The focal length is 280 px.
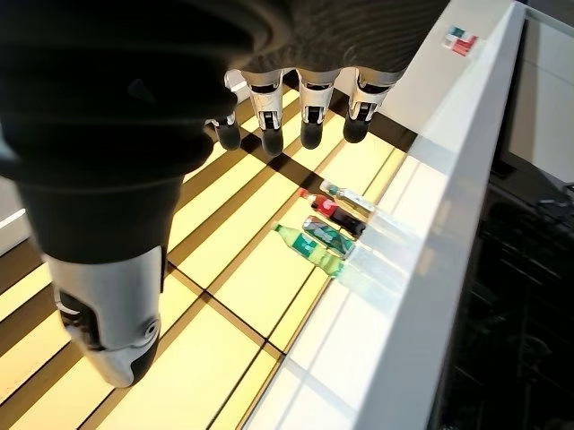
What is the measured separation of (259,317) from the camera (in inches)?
34.98

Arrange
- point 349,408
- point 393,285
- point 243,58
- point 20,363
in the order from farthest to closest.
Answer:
point 20,363
point 393,285
point 349,408
point 243,58

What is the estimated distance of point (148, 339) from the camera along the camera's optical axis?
82 mm

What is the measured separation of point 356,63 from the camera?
0.089m

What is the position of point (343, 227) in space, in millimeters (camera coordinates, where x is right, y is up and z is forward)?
(252, 3, 1008)

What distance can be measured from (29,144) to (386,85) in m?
0.116

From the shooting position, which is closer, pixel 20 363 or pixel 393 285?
pixel 393 285

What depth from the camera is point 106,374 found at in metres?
0.082

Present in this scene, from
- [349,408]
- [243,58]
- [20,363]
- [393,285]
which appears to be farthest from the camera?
[20,363]

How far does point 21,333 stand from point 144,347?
94.4cm

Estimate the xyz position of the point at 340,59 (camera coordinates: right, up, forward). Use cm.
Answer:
(2.0, 5.1, 8.6)

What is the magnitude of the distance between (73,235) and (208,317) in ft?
2.871

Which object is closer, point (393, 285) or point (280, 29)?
point (280, 29)

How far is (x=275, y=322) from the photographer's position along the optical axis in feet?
2.902

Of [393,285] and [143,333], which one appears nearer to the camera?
[143,333]

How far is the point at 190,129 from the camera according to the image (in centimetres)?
6.2

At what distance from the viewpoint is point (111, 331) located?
2.90 inches

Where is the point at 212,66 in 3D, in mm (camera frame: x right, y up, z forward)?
(-13, 33, 58)

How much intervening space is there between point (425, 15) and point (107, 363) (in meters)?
0.127

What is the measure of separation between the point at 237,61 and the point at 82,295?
6.5 cm

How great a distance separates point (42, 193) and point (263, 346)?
87.6 centimetres

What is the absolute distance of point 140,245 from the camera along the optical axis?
0.218 feet

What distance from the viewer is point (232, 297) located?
90.9 centimetres
